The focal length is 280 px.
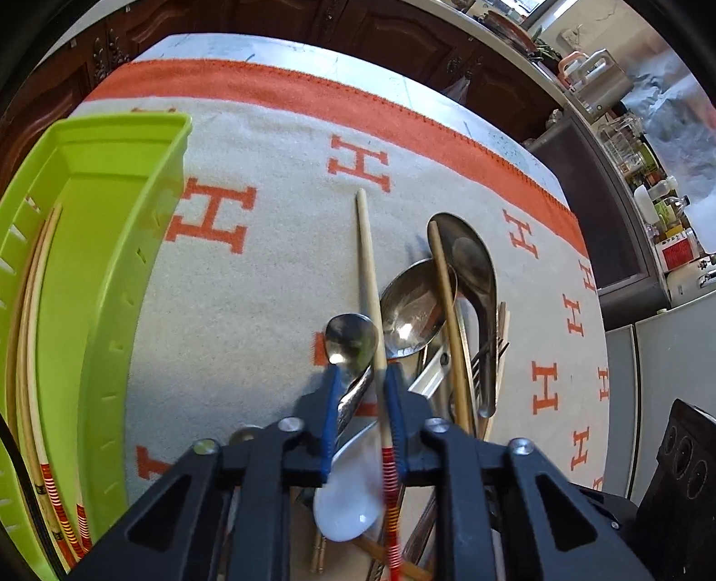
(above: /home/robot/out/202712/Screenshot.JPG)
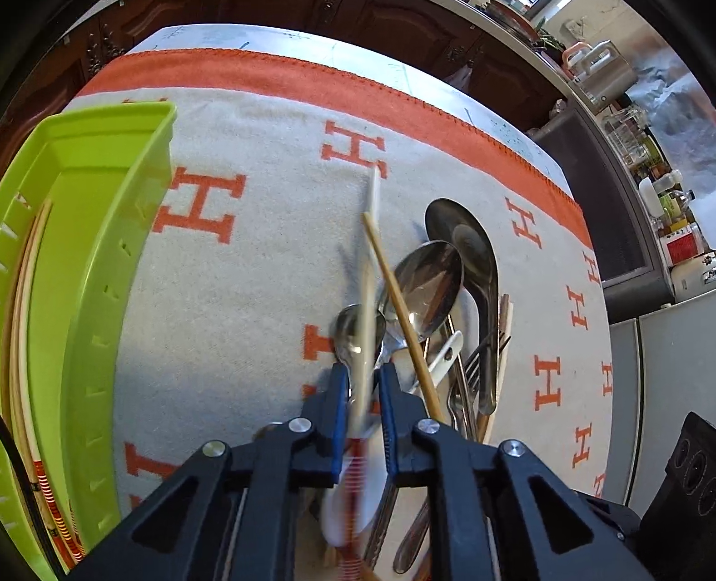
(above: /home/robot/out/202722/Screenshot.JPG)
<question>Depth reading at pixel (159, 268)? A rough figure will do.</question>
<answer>111 mm</answer>
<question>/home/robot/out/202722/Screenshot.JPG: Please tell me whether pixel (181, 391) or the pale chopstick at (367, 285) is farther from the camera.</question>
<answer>the pale chopstick at (367, 285)</answer>
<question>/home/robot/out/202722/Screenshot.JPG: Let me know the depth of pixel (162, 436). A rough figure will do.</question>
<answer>90 mm</answer>
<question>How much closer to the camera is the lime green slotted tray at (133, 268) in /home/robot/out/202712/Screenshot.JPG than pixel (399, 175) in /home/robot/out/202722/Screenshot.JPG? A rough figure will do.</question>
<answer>95 mm</answer>
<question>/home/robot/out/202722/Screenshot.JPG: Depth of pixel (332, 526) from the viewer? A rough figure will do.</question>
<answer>84 mm</answer>
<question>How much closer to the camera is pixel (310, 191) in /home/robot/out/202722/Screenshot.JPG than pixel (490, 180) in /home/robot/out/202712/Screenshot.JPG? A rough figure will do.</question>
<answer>101 mm</answer>
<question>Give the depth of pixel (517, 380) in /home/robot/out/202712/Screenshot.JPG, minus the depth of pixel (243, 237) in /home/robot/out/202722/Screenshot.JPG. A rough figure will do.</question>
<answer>48 mm</answer>
